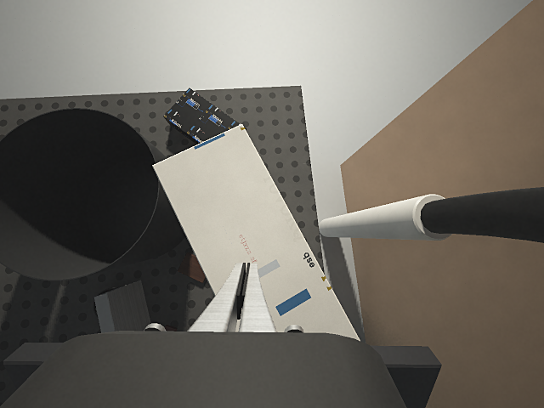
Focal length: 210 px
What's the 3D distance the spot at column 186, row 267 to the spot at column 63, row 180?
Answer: 233 mm
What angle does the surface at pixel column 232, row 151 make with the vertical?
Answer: 90 deg
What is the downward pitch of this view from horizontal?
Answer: 81 deg
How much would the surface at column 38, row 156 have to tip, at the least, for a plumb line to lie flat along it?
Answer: 1 deg
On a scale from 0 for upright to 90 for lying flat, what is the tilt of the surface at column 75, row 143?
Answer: 1 deg
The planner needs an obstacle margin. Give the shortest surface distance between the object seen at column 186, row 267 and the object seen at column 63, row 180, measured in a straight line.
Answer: 22 mm
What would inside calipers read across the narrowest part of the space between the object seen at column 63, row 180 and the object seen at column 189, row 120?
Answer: 58 mm
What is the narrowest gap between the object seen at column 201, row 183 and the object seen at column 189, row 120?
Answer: 73 mm
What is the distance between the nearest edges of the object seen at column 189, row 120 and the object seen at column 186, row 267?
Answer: 178 mm
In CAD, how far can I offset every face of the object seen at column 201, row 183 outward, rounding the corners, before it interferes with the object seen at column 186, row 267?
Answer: 54 mm
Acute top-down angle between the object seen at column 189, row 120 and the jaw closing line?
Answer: 35 deg
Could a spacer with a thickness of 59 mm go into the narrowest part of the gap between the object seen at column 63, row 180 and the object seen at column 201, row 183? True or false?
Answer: false
